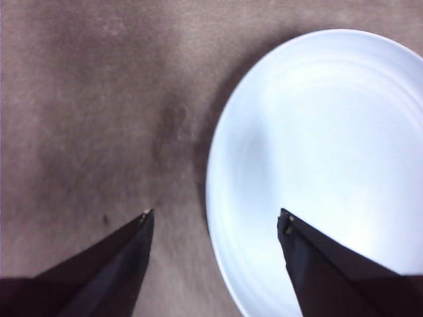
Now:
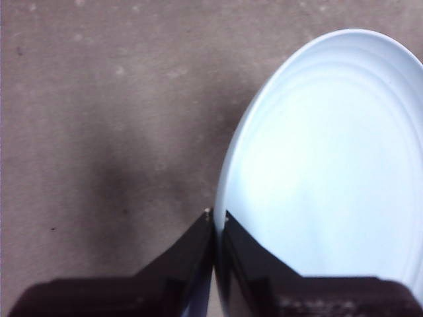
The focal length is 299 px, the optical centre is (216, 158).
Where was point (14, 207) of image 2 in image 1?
out of view
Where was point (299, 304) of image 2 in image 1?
on the gripper
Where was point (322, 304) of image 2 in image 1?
on the gripper
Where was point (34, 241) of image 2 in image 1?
out of view
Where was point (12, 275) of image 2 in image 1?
out of view
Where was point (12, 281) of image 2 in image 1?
out of view
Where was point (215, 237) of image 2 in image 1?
on the gripper
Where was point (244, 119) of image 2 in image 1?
moved
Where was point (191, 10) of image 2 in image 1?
out of view
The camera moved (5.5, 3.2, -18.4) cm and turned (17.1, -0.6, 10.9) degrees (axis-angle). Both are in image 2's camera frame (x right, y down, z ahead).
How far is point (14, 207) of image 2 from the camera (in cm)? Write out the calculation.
Same point in image 1: out of view, so can't triangulate
Estimated depth: about 31.4 cm
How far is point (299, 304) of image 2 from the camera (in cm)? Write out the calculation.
Same point in image 1: it moves with the camera, so can't triangulate
Estimated depth: about 5.2 cm
